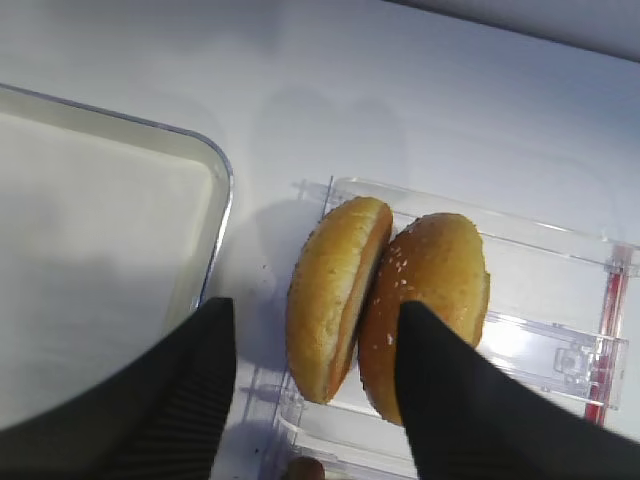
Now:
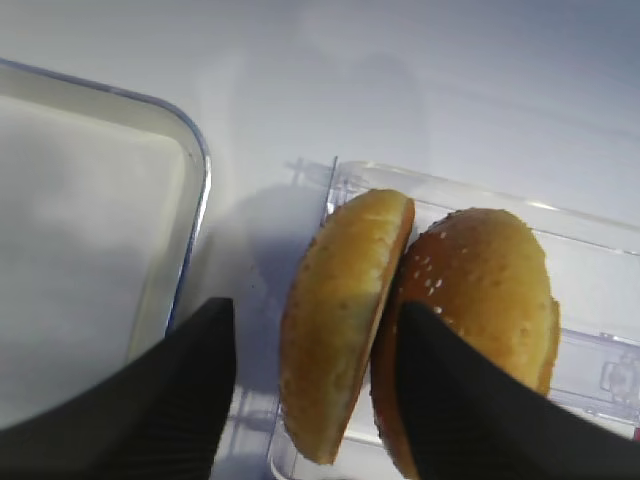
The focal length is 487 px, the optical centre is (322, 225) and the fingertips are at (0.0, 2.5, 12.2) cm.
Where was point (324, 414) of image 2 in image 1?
[317, 353]
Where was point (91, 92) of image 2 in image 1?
[140, 127]
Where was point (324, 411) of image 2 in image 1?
[317, 351]
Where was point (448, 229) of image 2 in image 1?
[414, 227]
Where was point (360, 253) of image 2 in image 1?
[345, 237]
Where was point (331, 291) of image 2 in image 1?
[323, 263]
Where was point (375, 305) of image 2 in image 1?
[355, 273]
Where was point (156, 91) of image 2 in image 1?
[190, 124]
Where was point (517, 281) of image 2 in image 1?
[459, 258]
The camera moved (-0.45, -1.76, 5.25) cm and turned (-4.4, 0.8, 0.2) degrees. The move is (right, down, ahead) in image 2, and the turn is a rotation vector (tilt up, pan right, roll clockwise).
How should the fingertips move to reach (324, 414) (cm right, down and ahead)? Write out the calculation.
Match in image 1: (317, 353)
Lens distortion: small
With the camera's turn undone = (317, 353) rotated by (4.4, -0.8, -0.2) degrees = (311, 314)
Shift in y = 314 - 414 = -100 px
Pixels from centre = 314 - 225 = 89 px
Depth = (focal length * move down - pixels from centre * move ahead) / shift = (487 * (-1.76) - 89 * 5.25) / (-100) = (-857.12 - 467.25) / (-100) = -1324.37 / (-100) = 13.2 cm
Right of the camera = (x - centre x) * depth / focal length = (324 - 322) * 13.2 / 487 = 0.1 cm
Down from the camera = (y - centre y) * depth / focal length = (414 - 225) * 13.2 / 487 = 5.1 cm
From the fingertips = (right, down, depth) - fingertips = (0.1, 5.1, 13.2) - (0.0, 2.5, 12.2) = (0.1, 2.6, 1.0) cm
Between the fingers? no
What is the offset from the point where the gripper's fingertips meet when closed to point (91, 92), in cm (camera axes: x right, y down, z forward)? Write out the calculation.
Match in image 1: (140, 127)
Lens distortion: small
With the camera's turn undone = (140, 127) rotated by (4.4, -0.8, -0.2) degrees = (128, 87)
Shift in x = 128 - 91 = 37 px
Pixels from centre = 128 - 322 = -194 px
Depth = (focal length * move right - pixels from centre * move ahead) / shift = (487 * (-0.45) - (-194) * 5.25) / 37 = (-219.15 - (-1018.5)) / 37 = 799.35 / 37 = 21.6 cm
Right of the camera = (x - centre x) * depth / focal length = (91 - 322) * 21.6 / 487 = -10.2 cm
Down from the camera = (y - centre y) * depth / focal length = (92 - 225) * 21.6 / 487 = -5.9 cm
From the fingertips = (right, down, depth) - fingertips = (-10.2, -5.9, 21.6) - (0.0, 2.5, 12.2) = (-10.2, -8.4, 9.4) cm
Between the fingers? no
